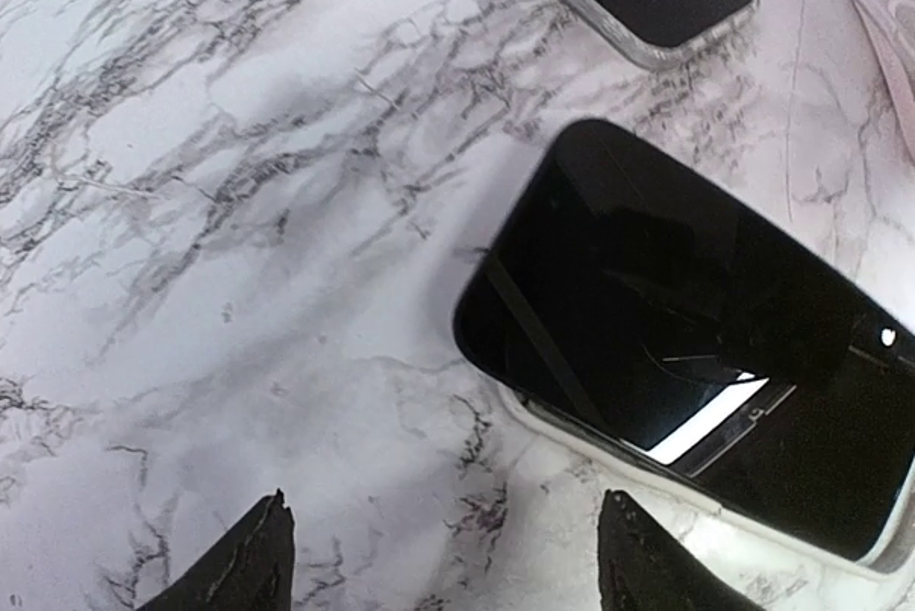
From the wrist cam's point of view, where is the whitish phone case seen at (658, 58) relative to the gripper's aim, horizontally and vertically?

Right: 7.3 centimetres; up: 8.4 centimetres.

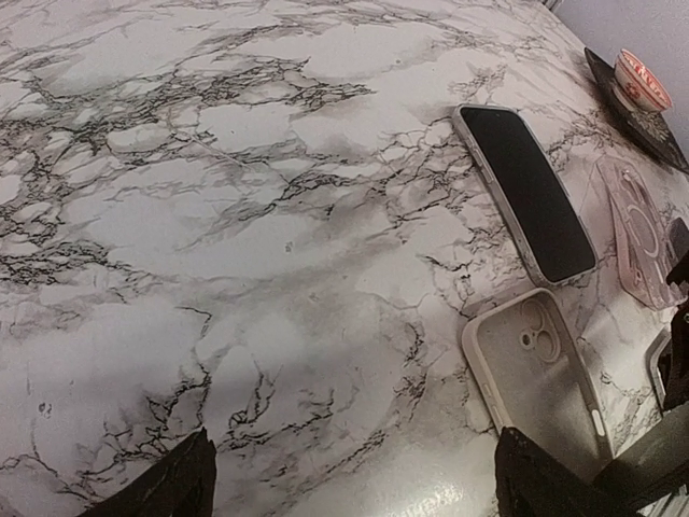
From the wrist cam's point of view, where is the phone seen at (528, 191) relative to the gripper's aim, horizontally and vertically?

Right: 12.3 centimetres; up: 3.8 centimetres.

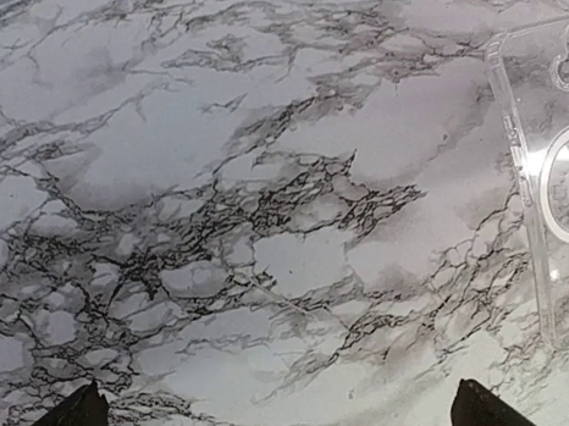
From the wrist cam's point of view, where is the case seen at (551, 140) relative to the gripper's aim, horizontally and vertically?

Right: 11.7 centimetres; up: 4.8 centimetres.

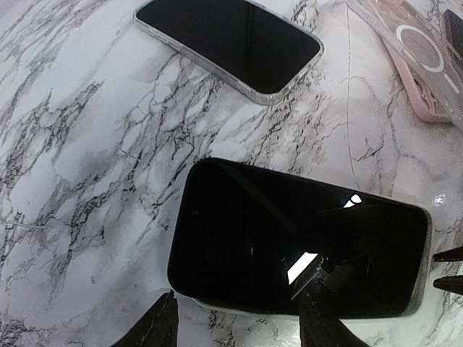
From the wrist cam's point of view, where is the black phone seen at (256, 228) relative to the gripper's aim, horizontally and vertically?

Right: 0.9 centimetres; up: 1.6 centimetres.

